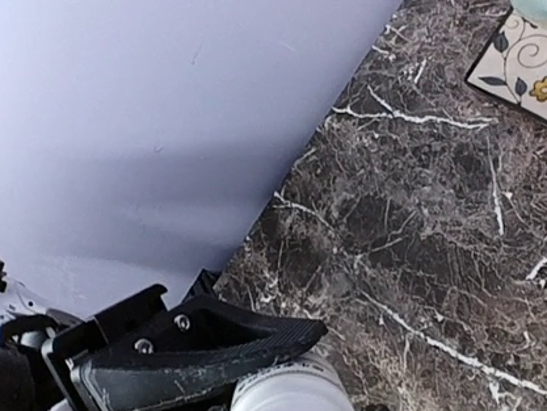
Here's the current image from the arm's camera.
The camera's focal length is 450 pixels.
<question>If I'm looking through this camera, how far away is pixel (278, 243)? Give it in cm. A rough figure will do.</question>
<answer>About 65 centimetres.</answer>
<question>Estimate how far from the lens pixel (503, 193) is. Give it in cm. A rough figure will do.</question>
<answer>About 41 centimetres.</answer>
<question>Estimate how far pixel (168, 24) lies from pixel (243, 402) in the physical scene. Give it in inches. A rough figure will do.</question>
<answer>About 23 inches.</answer>
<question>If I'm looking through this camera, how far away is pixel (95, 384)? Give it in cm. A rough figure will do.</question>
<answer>About 13 centimetres.</answer>
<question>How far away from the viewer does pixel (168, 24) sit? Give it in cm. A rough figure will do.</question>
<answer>About 59 centimetres.</answer>
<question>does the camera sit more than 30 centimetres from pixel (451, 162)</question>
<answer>Yes.</answer>
